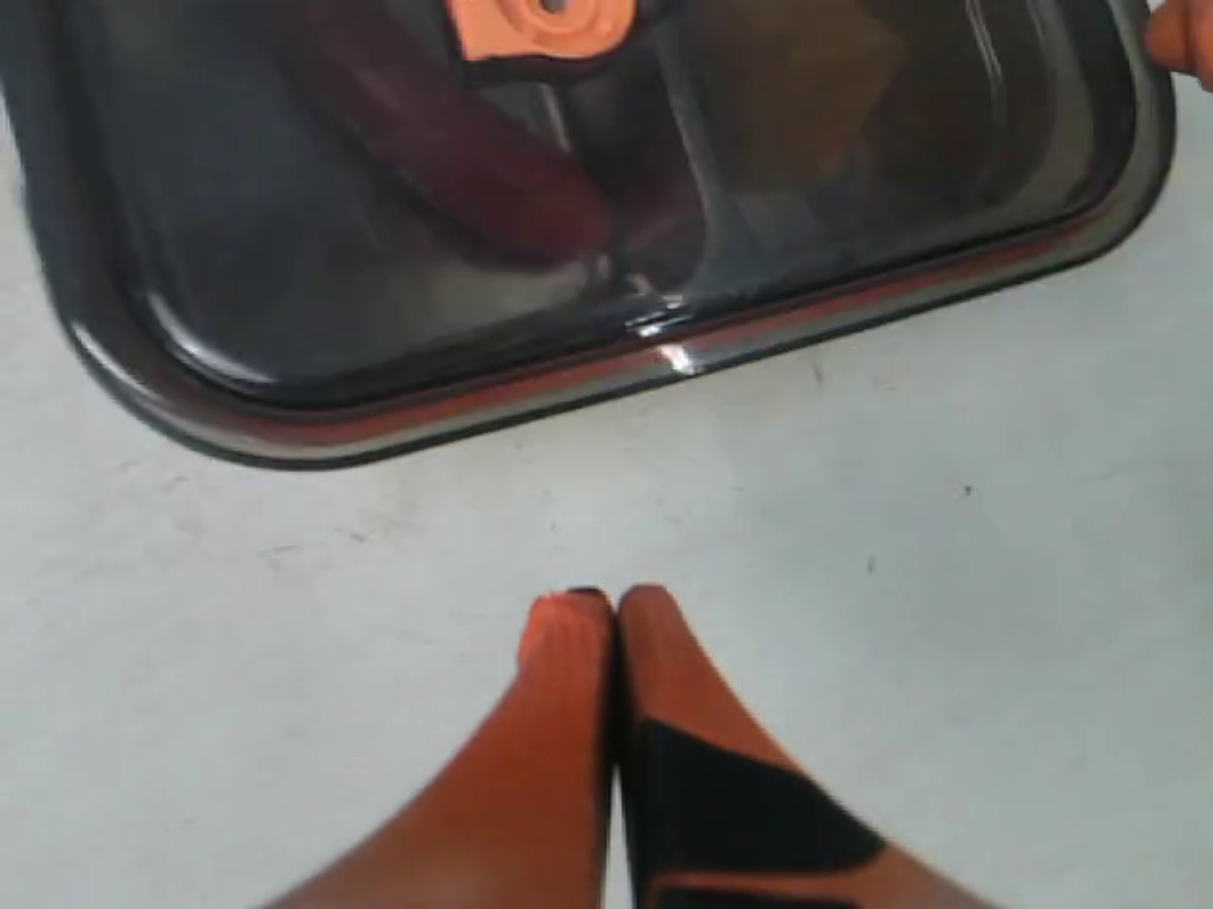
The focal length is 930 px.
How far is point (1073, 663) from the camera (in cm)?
28.0
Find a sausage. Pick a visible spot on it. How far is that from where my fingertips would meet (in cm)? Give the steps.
Where the fingertips would meet: pixel (616, 660), depth ≈ 12.0 cm
Sausage: pixel (474, 160), depth ≈ 22.7 cm
Forward = object depth - fingertip depth = 22.7 - 12.0 = 10.7 cm
Right of the fingertips ≈ -3.3 cm
Down from the fingertips ≈ -9.3 cm
Straight-line distance = sqrt(forward^2 + right^2 + down^2) = sqrt(10.7^2 + (-3.3)^2 + (-9.3)^2) = 14.6 cm
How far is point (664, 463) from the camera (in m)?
0.251
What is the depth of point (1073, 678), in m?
0.280
